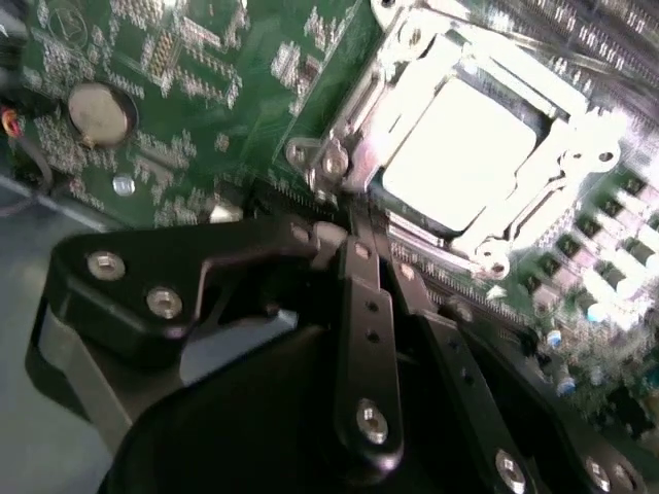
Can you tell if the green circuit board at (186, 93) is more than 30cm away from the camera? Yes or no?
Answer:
No.
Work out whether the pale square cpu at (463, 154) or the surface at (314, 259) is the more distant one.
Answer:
The pale square cpu at (463, 154).
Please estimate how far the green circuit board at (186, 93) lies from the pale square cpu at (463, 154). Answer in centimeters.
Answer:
About 9.7cm.
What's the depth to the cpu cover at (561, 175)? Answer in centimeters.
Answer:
About 14.4cm.
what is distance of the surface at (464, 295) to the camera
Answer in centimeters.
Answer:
About 17.6cm.
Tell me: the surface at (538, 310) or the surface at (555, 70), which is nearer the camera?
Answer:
The surface at (555, 70).
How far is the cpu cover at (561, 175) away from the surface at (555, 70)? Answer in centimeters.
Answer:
About 3.6cm.
